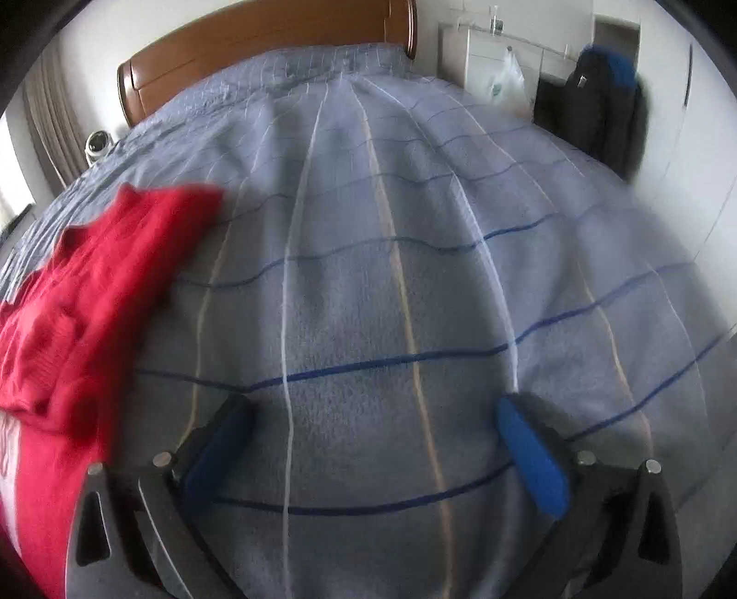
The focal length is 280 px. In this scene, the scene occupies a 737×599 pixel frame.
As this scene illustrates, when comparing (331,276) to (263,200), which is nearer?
(331,276)

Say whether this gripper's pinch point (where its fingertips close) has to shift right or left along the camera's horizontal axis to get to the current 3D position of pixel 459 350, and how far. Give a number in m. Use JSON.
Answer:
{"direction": "right", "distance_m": 0.030}

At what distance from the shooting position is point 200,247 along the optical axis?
0.457 feet

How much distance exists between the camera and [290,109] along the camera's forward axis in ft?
1.020

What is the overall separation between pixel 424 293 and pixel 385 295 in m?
0.015

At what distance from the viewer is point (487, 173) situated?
153 millimetres

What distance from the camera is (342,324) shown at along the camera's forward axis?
10.8cm

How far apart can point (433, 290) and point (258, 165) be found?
17.3 cm

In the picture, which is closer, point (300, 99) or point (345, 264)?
point (345, 264)

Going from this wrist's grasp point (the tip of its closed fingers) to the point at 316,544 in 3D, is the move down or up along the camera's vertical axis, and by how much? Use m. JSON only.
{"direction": "down", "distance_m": 0.030}

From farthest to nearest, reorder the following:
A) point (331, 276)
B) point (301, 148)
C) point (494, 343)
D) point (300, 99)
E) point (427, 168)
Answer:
point (300, 99), point (301, 148), point (427, 168), point (331, 276), point (494, 343)

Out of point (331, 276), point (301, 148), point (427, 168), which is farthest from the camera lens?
point (301, 148)

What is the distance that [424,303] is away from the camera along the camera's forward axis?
4.25 inches

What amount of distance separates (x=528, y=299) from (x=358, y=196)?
10.5 cm

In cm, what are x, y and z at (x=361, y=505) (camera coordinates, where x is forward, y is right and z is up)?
(7.0, -0.3, -5.5)

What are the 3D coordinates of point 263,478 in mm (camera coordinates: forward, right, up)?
(75, -34, -51)

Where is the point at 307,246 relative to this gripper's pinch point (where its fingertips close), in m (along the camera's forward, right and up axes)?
(0.004, -0.032, 0.070)

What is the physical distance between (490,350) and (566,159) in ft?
0.563

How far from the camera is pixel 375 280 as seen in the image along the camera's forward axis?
117mm

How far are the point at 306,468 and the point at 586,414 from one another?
0.096 meters

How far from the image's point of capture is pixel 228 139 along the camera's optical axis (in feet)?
0.855

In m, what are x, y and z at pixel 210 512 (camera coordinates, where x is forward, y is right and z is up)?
(0.067, -0.053, -0.065)

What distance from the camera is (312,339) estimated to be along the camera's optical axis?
105 mm

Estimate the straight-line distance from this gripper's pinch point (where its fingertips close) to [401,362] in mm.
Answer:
40

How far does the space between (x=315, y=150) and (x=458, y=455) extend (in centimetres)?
21.8

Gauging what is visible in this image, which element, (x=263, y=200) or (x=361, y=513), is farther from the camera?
(x=263, y=200)

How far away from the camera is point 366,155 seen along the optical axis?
17.5cm
